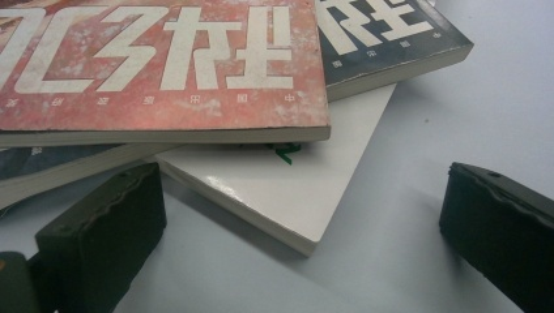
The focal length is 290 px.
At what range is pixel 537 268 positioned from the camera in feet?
0.192

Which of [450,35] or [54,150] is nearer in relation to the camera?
[54,150]

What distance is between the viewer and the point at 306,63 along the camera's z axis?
0.286 ft

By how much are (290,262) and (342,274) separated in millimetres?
16

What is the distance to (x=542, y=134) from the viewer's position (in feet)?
0.368

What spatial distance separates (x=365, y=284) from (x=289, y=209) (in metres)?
0.034

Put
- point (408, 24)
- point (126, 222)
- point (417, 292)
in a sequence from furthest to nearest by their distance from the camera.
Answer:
1. point (408, 24)
2. point (417, 292)
3. point (126, 222)

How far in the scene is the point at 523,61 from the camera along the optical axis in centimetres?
13.2

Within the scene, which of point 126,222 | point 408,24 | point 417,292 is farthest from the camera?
point 408,24

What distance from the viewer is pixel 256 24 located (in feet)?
0.317

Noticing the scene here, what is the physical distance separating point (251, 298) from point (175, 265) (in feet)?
0.085

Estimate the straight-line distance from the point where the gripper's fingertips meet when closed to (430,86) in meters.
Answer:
0.071

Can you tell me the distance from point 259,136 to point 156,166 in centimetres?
3.3

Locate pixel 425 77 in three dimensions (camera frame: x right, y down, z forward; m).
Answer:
(0.067, -0.035, 0.127)

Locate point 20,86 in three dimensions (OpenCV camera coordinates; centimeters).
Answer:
(-7.6, -2.1, 8.3)

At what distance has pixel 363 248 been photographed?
0.298 ft

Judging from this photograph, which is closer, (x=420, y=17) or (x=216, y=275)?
(x=216, y=275)

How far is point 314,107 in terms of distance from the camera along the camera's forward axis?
0.079 meters

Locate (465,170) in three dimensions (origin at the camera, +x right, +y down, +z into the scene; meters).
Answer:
(0.050, 0.004, 0.075)

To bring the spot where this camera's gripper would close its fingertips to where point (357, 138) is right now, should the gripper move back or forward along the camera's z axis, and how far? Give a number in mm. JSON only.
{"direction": "back", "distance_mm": 22}

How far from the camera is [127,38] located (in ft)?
0.306

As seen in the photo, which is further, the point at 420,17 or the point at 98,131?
the point at 420,17

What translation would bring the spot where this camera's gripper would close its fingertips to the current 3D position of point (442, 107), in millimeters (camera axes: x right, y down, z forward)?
(61, -27, 7)

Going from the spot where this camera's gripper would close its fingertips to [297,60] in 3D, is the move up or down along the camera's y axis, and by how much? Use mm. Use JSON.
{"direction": "up", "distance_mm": 36}

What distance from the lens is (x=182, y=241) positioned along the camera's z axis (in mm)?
92

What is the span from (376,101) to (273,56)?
3.9cm

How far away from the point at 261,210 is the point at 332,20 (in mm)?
77
